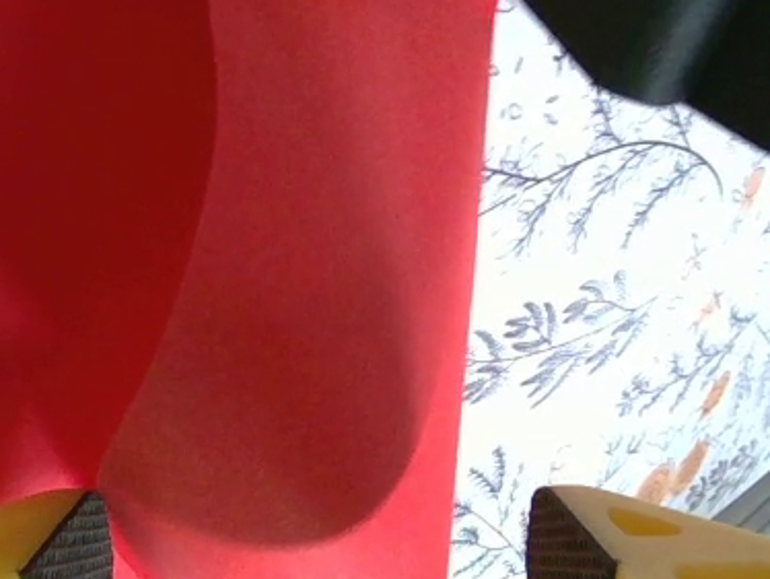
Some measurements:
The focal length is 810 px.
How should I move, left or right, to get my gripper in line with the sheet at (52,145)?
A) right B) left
B) left
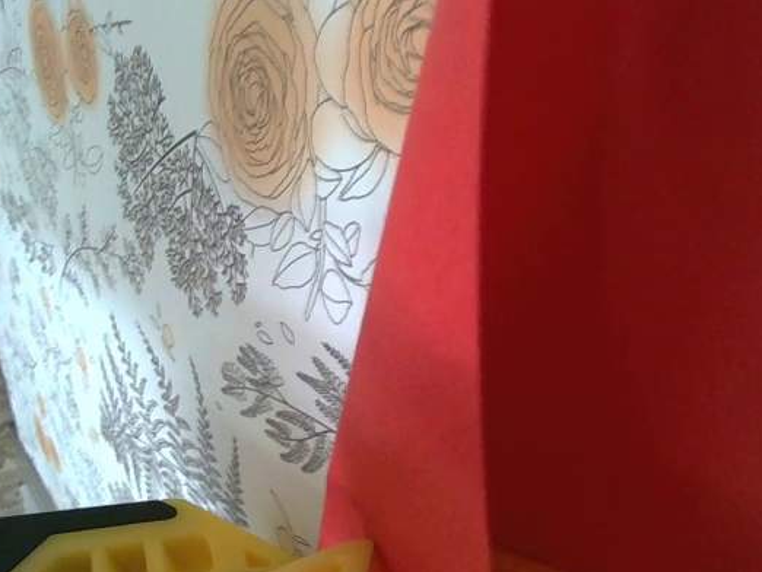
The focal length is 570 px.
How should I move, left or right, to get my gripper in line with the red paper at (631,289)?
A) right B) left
A) right
